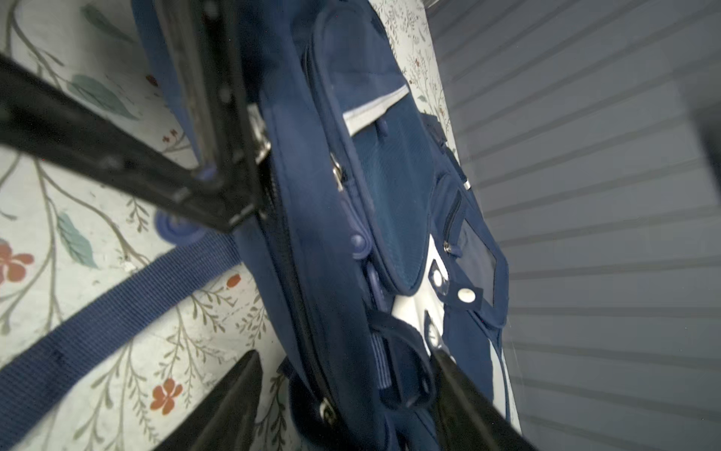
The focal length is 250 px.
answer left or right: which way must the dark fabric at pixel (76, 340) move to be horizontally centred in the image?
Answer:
Right
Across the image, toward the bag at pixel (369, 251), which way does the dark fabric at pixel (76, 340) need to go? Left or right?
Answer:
Right
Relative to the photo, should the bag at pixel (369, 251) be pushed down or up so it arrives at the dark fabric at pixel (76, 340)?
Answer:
Down
